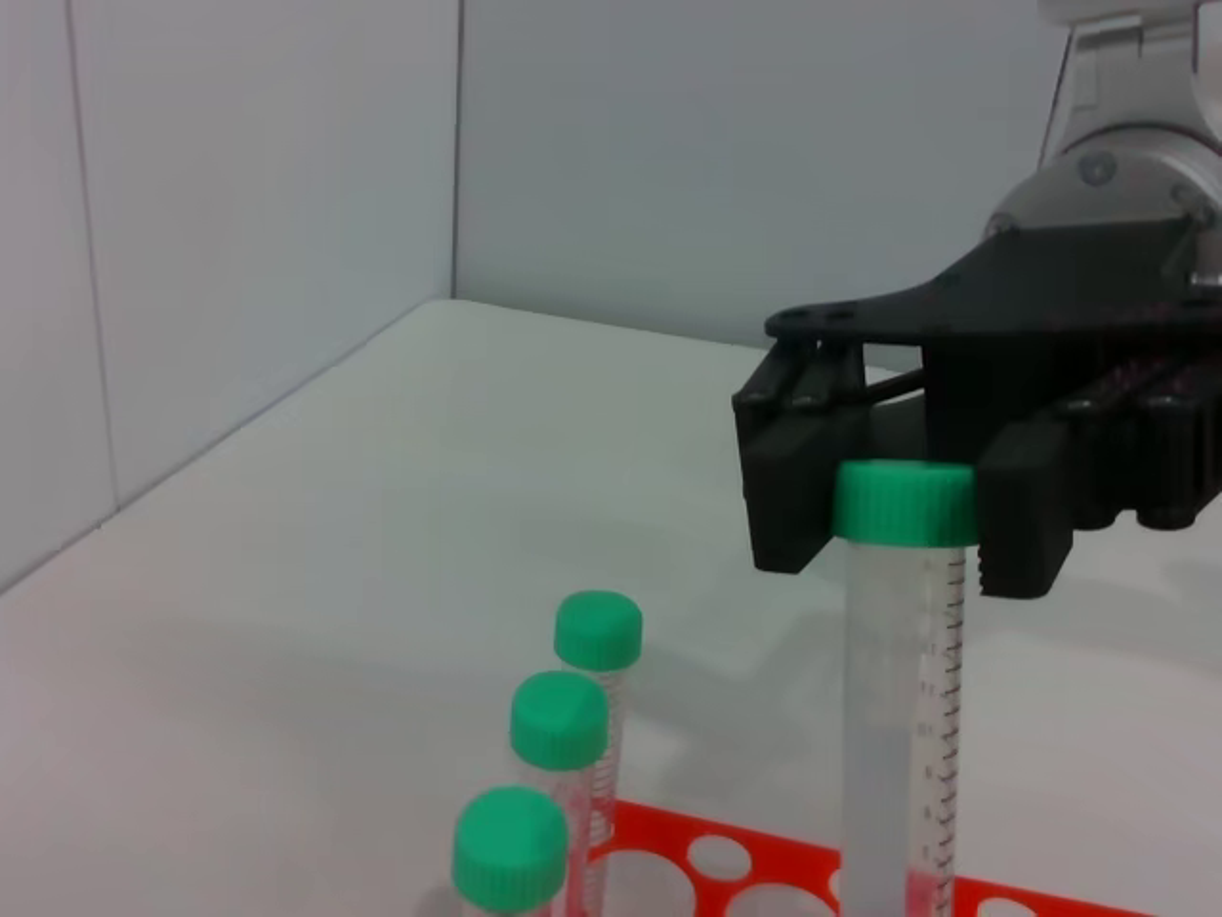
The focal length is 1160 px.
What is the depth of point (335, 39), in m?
0.62
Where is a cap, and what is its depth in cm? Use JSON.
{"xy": [510, 835], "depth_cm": 21.1}
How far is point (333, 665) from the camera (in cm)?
44.2
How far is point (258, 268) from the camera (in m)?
0.60
